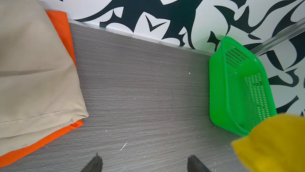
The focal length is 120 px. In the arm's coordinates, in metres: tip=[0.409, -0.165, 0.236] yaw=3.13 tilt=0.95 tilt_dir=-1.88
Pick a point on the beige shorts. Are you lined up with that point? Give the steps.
Beige shorts: pixel (14, 75)
Where the gripper would land if lowered straight down: (105, 157)
Gap right in the picture ≈ -0.173 m
Gap up in the picture ≈ 0.120 m
Picture right, in the arm's axes = (cos(yaw), sin(yaw)) = (cos(3.13), sin(3.13)) = (-1.000, 0.012)
Picture up, in the arm's axes = (-sin(yaw), cos(yaw)) = (-0.012, -1.000)
Move = gap right · picture right + gap up · picture up = -0.173 · (-1.000, 0.012) + 0.120 · (-0.012, -1.000) = (0.172, -0.122) m
Target = tip + move = (0.409, -0.165) + (0.172, -0.122) = (0.581, -0.287) m
Length of the move = √(0.172² + (-0.122)²) = 0.211 m
Lined up (within 0.02 m)? 0.211 ≥ 0.02, so no
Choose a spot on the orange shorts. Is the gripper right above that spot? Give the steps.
Orange shorts: pixel (60, 29)
Where the gripper would land if lowered straight down: (105, 157)
Gap right in the picture ≈ -0.150 m
Gap up in the picture ≈ 0.279 m
Picture right, in the arm's axes = (cos(yaw), sin(yaw)) = (cos(3.13), sin(3.13)) = (-1.000, 0.012)
Picture up, in the arm's axes = (-sin(yaw), cos(yaw)) = (-0.012, -1.000)
Move = gap right · picture right + gap up · picture up = -0.150 · (-1.000, 0.012) + 0.279 · (-0.012, -1.000) = (0.147, -0.281) m
Target = tip + move = (0.409, -0.165) + (0.147, -0.281) = (0.556, -0.446) m
Length of the move = √(0.147² + (-0.281)²) = 0.317 m
Lined up (within 0.02 m)? 0.317 ≥ 0.02, so no
